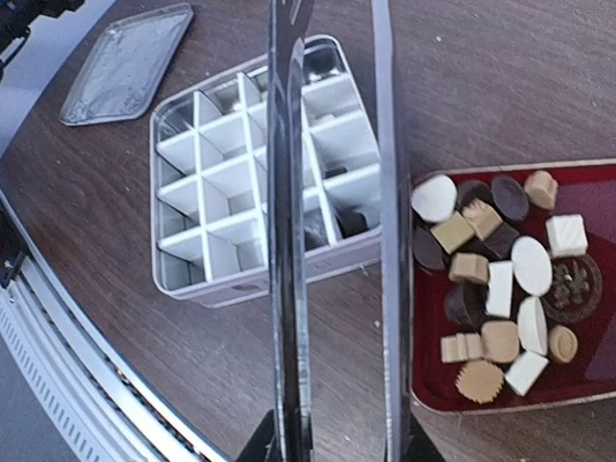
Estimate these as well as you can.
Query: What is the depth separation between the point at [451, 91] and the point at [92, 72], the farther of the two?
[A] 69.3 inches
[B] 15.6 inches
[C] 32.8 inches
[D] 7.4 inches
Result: [D]
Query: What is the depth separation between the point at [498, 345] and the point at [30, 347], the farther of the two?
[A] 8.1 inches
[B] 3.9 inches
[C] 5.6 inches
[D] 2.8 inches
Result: [C]
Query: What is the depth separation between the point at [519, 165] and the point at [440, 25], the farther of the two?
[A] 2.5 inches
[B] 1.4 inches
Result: [A]
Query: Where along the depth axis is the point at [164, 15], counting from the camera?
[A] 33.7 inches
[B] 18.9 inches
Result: [B]
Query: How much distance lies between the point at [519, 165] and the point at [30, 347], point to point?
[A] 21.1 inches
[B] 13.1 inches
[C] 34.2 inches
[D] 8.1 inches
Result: [A]
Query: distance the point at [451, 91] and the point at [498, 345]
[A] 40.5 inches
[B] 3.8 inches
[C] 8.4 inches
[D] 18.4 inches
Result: [C]
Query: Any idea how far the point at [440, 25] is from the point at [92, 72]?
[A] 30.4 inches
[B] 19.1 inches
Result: [B]
